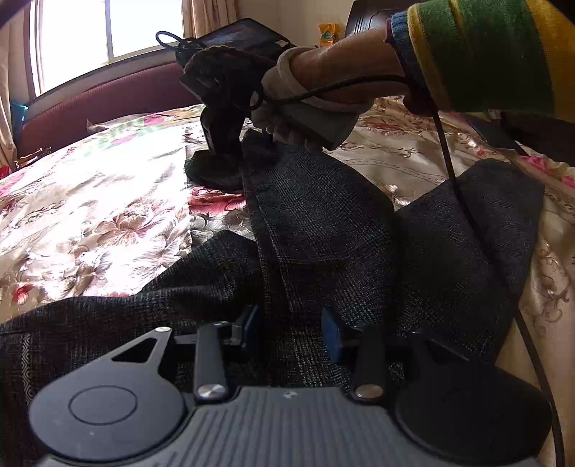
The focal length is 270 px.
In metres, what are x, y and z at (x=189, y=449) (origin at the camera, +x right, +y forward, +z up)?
(-0.020, 0.040, -0.040)

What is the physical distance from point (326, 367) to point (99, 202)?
0.38 meters

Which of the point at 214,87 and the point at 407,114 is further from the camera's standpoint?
the point at 407,114

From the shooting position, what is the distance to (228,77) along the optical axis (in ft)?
0.76

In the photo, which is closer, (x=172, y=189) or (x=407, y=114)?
(x=172, y=189)

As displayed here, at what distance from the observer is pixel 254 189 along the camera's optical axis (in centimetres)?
28.8

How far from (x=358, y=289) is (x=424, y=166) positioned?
12.45 inches

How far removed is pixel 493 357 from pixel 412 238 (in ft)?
0.42

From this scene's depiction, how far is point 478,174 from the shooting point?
1.162 ft

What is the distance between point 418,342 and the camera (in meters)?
0.08

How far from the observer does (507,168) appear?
14.19 inches

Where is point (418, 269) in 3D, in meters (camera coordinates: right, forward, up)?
(0.100, 0.193, -0.014)

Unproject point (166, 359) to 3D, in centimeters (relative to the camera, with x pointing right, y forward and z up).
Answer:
(-4.0, 7.5, -3.5)

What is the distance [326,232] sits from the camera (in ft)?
0.72

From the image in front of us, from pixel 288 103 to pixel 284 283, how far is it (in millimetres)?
158

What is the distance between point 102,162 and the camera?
1.568ft

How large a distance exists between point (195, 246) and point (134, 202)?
0.15 metres

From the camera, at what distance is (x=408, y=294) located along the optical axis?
175mm

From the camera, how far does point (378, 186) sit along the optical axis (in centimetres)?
32.5

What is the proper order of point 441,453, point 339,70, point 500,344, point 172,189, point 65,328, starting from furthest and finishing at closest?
point 172,189
point 339,70
point 500,344
point 65,328
point 441,453

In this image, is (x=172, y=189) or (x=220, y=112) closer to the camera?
(x=220, y=112)

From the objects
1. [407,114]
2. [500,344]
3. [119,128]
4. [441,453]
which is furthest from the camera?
[119,128]

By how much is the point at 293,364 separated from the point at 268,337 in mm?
22
